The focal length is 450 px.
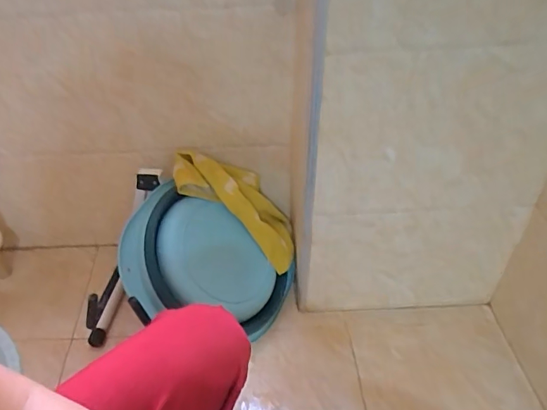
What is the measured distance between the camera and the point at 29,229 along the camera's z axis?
1081 millimetres

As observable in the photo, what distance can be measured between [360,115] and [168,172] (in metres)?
0.459

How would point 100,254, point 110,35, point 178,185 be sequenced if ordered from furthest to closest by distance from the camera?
point 100,254 > point 178,185 > point 110,35

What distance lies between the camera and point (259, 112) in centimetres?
95.6

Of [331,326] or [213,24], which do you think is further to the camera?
[331,326]

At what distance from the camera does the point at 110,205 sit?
105.8 centimetres

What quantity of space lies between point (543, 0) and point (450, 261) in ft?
1.634

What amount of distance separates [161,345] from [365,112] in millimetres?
464

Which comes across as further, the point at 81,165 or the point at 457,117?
the point at 81,165

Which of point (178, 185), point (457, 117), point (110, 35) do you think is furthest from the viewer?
point (178, 185)

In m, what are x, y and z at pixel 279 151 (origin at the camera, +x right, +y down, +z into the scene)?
(0.012, -0.117, 1.001)

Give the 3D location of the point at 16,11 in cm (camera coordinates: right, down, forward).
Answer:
(-45.4, -34.1, 77.0)

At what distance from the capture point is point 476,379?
0.878 meters

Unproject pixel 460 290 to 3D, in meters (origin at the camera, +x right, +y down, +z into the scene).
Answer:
(0.398, 0.184, 1.006)

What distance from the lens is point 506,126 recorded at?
722 mm

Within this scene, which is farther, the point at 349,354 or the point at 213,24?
the point at 349,354

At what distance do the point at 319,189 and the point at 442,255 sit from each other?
1.085 feet

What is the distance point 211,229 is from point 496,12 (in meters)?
0.566

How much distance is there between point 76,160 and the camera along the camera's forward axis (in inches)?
38.17

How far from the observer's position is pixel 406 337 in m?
0.946

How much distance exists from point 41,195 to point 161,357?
2.448 feet

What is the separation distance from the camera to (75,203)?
1.046 m

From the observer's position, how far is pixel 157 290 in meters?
0.845
